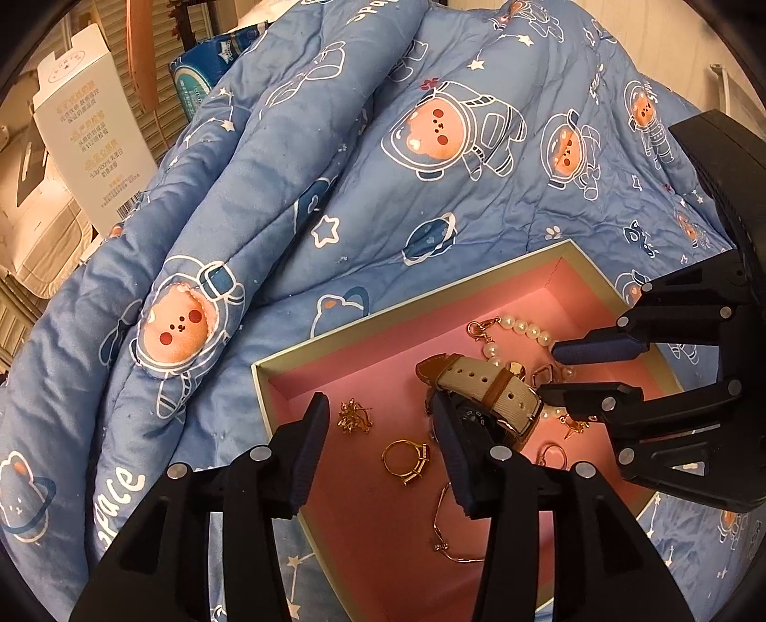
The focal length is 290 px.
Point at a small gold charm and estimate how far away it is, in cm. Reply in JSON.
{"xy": [354, 417], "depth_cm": 15.2}
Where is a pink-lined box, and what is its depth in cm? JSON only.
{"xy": [368, 527], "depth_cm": 12.0}
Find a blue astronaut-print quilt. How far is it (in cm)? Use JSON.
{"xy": [381, 152], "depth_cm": 17.3}
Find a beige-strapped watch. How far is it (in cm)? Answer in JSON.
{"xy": [485, 383], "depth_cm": 10.2}
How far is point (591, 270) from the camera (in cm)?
14.9
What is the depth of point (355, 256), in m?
0.198
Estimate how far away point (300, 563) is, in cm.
10.5
